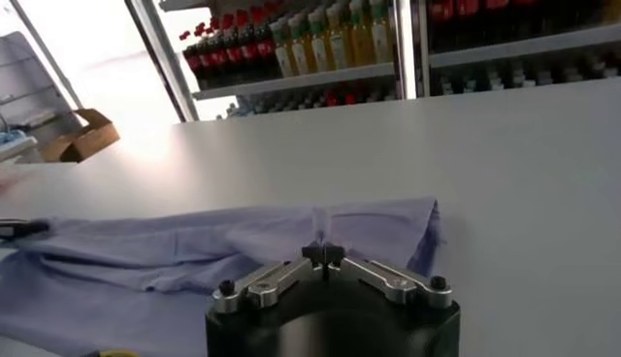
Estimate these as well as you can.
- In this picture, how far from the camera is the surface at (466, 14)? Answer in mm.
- The camera is 915 millimetres from the surface at (466, 14).
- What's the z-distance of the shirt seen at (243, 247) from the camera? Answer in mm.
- The shirt seen at (243, 247) sits about 332 millimetres away.
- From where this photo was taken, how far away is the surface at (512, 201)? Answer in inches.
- Approximately 12.7 inches.
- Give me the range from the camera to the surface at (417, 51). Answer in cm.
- About 93.6 centimetres.
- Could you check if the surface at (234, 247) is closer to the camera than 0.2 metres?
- No
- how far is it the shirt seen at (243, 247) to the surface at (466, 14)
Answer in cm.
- I get 95.0 centimetres.
